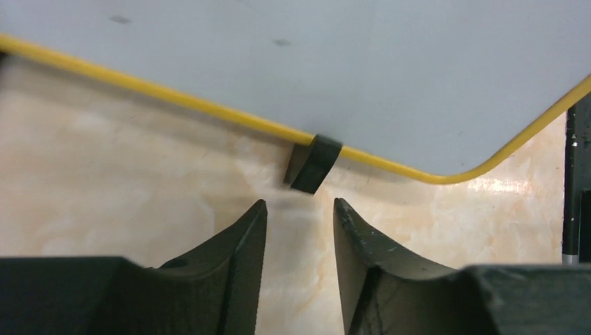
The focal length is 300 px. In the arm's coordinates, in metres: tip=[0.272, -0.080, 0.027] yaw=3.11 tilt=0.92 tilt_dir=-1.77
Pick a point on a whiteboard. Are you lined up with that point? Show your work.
Whiteboard: at (419, 79)
Spot straight below the gripper: (293, 203)
Error right in the image: about 0.037 m
Error up in the image: about 0.052 m
Image right, in the arm's axes = (cos(yaw), sin(yaw)) = (cos(3.11), sin(3.11)) = (-1.000, 0.032)
Image up, in the arm's axes = (-sin(yaw), cos(yaw)) = (-0.032, -1.000)
Move = error right * image right + error up * image up = 0.037 * (-1.000, 0.032) + 0.052 * (-0.032, -1.000) = (-0.039, -0.051) m
Goal = tip + move = (0.272, -0.080) + (-0.039, -0.051) = (0.233, -0.131) m
Length of the move = sqrt((-0.039)^2 + (-0.051)^2) = 0.064 m
Lined up (within 0.02 m)? 0.064 >= 0.02, so no
